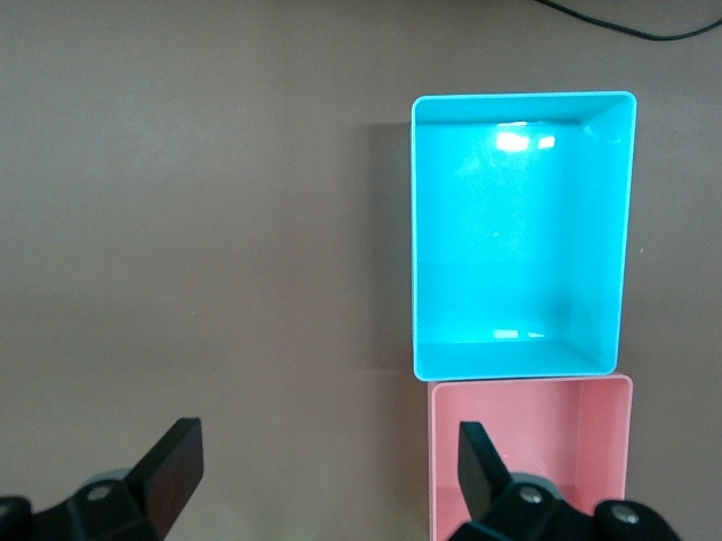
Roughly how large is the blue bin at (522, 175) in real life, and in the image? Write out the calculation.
Real size ≈ 32.0 cm
Edge pixels: (523, 94), (525, 376)
Apparent size = √((525 − 523)² + (376 − 94)²) = 282 px
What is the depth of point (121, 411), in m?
0.618
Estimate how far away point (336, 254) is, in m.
0.583
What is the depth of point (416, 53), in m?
0.541
